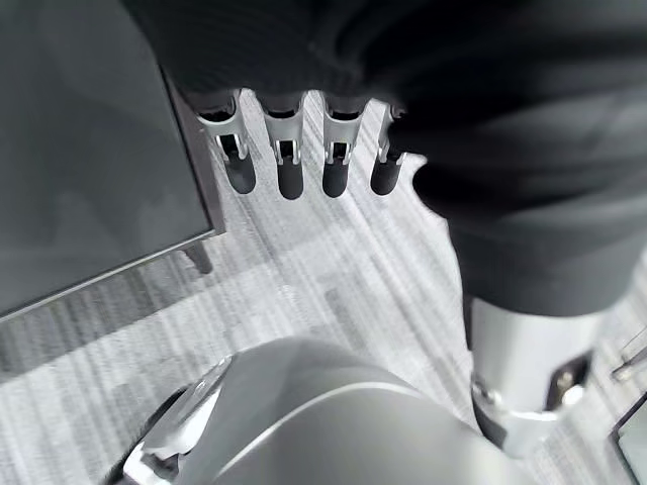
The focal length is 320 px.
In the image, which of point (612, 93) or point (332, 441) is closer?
point (612, 93)

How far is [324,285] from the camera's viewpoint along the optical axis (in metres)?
0.626

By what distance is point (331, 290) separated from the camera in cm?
62.7

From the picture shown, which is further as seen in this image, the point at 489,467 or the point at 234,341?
the point at 234,341

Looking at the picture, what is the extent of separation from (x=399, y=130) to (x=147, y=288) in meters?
0.588

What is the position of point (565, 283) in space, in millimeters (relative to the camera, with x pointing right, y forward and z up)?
(45, 61, -4)

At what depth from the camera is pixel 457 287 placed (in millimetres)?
694

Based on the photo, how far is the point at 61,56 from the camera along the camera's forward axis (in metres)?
0.127

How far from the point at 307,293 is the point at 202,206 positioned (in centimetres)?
36.3

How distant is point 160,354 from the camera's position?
0.524 meters

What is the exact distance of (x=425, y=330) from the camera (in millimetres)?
648

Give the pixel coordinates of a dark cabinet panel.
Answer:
[91,181]

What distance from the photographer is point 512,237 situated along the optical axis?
2.29 inches

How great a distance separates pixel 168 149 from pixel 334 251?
46.9 centimetres

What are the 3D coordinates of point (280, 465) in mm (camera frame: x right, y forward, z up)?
(-20, 129, -84)

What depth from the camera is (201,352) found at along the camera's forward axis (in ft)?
1.765

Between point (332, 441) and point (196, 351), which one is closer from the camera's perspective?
point (332, 441)

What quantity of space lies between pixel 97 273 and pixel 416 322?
1.775ft
